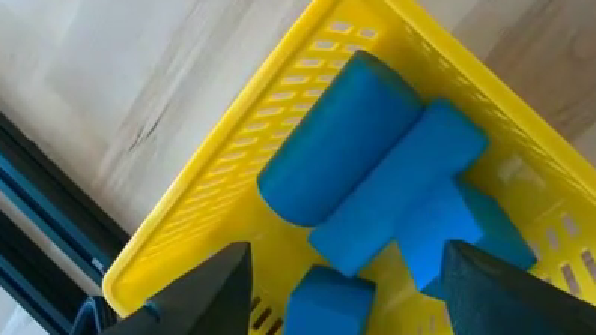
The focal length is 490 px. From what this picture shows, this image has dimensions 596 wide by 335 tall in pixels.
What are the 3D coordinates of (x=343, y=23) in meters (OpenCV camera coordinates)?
(0.014, -0.042, 0.144)

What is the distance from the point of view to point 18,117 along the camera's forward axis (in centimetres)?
25.7

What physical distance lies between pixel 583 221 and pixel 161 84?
175 mm

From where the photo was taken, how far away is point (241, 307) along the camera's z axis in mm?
91

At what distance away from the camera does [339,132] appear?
165 mm

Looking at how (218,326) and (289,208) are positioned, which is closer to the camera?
(218,326)

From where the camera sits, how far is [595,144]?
0.164 metres

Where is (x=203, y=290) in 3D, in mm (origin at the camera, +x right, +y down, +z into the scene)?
(-15, 20, 79)

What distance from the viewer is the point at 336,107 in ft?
0.535

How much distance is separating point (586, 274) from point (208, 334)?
0.115 meters

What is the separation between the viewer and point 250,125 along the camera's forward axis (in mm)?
156

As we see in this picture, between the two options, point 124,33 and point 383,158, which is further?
point 124,33

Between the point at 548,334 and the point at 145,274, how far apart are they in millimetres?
168

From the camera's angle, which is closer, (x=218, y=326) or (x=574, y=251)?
(x=218, y=326)

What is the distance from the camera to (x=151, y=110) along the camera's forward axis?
0.741 ft

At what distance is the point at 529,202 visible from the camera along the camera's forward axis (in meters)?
0.173

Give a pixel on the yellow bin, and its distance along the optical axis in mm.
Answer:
(234,226), 224 mm

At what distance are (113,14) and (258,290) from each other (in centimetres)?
14.1
